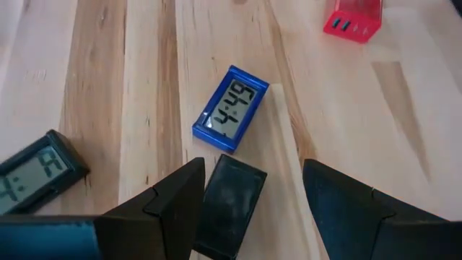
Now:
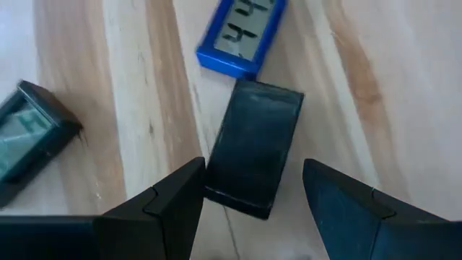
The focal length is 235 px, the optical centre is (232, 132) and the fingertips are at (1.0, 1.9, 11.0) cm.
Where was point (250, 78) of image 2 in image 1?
[230, 152]
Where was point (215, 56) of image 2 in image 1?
[205, 132]
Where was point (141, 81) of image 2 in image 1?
[144, 141]
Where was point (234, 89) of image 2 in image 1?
[218, 160]
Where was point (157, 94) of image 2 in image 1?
[156, 153]
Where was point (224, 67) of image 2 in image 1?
[211, 140]
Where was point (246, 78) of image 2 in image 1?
[226, 151]
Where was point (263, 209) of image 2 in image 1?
[229, 258]
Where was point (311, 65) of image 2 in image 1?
[275, 148]
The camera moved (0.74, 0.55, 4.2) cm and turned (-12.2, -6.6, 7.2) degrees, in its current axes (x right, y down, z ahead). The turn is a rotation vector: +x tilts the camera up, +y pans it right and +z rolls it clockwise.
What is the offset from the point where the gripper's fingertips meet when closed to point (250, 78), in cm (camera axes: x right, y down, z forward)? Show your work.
Same point in image 1: (230, 152)
Lens distortion: small
Corrected for the turn = (230, 152) rotated by (12.2, 6.6, -7.2) degrees = (257, 100)
Disparity in y = 100 - 78 = 22 px
Pixels from centre = 100 - 132 = -32 px
Depth = (focal length × move down - pixels from centre × move ahead) / disparity = (235 × 0.55 - (-32) × 4.2) / 22 = (129.25 - (-134.4)) / 22 = 263.65 / 22 = 12.0 cm
Right of the camera = (x - centre x) × depth / focal length = (250 - 232) × 12.0 / 235 = 0.9 cm
Down from the camera = (y - centre y) × depth / focal length = (78 - 132) × 12.0 / 235 = -2.8 cm
Offset = (right, down, depth) - fingertips = (0.9, -2.8, 12.0) - (1.0, 1.9, 11.0) = (-0.1, -4.7, 1.0) cm
Between the fingers? no
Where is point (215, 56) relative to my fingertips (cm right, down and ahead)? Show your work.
Same point in image 1: (205, 132)
Lens distortion: small
Corrected for the turn = (205, 132) rotated by (12.2, 6.6, -7.2) degrees = (229, 83)
Disparity in y = 83 - 56 = 27 px
Pixels from centre = 83 - 132 = -49 px
Depth = (focal length × move down - pixels from centre × move ahead) / disparity = (235 × 0.55 - (-49) × 4.2) / 27 = (129.25 - (-205.8)) / 27 = 335.05 / 27 = 12.4 cm
Right of the camera = (x - centre x) × depth / focal length = (215 - 232) × 12.4 / 235 = -0.9 cm
Down from the camera = (y - centre y) × depth / focal length = (56 - 132) × 12.4 / 235 = -4.0 cm
Offset = (right, down, depth) - fingertips = (-0.9, -4.0, 12.4) - (1.0, 1.9, 11.0) = (-1.9, -5.9, 1.4) cm
Between the fingers? no
